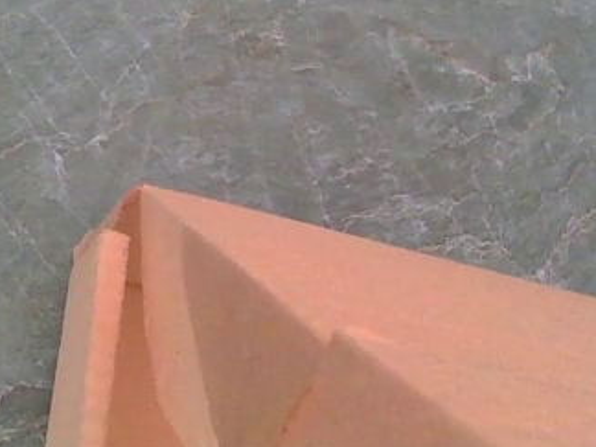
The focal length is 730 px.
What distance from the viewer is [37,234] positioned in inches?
7.00

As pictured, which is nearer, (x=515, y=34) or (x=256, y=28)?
(x=256, y=28)

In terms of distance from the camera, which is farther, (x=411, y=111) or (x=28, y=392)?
(x=411, y=111)

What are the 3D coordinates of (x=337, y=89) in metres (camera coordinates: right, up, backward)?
(0.012, 0.044, -0.237)

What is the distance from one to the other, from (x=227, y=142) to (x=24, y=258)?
0.068m

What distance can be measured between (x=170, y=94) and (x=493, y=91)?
0.128m

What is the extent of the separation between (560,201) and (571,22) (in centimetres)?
8.2

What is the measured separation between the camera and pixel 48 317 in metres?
0.174

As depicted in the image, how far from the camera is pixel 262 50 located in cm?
22.6

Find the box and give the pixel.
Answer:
(486,385)

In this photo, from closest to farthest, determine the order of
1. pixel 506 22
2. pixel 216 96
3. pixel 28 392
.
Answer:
pixel 28 392
pixel 216 96
pixel 506 22

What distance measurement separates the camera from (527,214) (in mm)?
265

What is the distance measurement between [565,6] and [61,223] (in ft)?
0.757

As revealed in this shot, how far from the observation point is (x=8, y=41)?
186mm

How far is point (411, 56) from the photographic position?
0.257 m

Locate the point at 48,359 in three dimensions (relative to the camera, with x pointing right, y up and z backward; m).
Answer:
(-0.061, -0.033, -0.172)

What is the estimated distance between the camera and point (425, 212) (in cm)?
24.2

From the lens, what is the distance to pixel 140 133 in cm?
19.9
